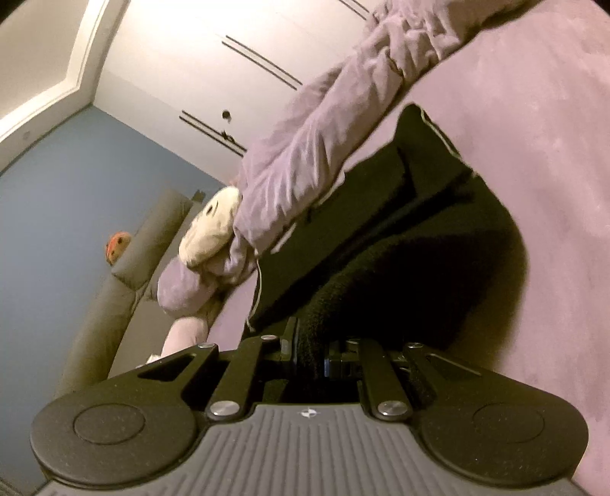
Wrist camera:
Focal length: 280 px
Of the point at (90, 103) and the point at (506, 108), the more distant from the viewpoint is the point at (90, 103).
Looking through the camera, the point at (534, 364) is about 147 millimetres away.
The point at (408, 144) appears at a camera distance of 380 millimetres.
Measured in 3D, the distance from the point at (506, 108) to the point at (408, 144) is 160 millimetres.
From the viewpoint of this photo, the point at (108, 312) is 1231 millimetres away.
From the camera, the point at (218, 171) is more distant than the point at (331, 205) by 2019 millimetres.
